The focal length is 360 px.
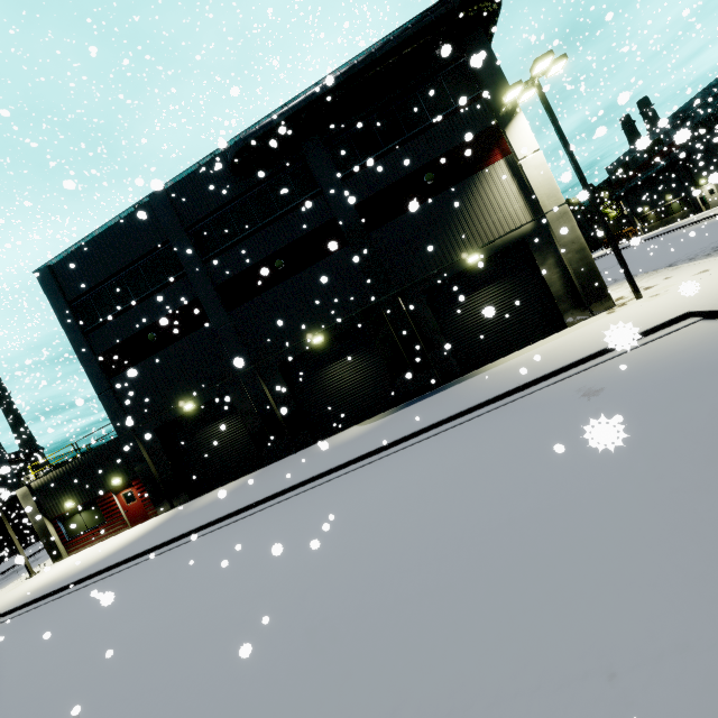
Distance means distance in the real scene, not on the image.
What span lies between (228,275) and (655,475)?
58.5ft

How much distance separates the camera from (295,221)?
17.3 meters

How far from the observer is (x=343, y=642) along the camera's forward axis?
486cm

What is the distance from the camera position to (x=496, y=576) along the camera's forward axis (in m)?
4.68

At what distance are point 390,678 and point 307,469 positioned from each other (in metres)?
10.0

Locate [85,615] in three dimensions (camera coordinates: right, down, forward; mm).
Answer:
(-8234, 7726, 10820)

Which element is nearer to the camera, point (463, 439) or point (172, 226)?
point (463, 439)

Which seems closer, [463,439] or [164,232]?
[463,439]

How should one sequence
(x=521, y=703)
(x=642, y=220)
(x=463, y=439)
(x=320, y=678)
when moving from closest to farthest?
1. (x=521, y=703)
2. (x=320, y=678)
3. (x=463, y=439)
4. (x=642, y=220)

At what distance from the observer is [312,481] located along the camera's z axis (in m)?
12.5

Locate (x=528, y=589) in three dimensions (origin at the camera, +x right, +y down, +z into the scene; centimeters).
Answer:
(201, 273, 425)

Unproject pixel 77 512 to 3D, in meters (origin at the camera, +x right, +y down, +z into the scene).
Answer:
(-16.45, 8.96, 21.02)

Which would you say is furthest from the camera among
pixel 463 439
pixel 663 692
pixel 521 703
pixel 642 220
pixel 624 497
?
pixel 642 220

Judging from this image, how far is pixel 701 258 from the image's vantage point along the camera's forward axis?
17672 mm

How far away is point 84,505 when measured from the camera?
20891 millimetres

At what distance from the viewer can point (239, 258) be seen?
1788cm

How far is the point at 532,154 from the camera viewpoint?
1527 centimetres

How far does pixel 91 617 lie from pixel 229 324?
1206 centimetres

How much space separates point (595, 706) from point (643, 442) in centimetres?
434

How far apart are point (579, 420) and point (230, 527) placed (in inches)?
440

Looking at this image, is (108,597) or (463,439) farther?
(463,439)

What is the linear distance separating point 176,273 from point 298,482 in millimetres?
12929

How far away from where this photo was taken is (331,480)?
11.9m
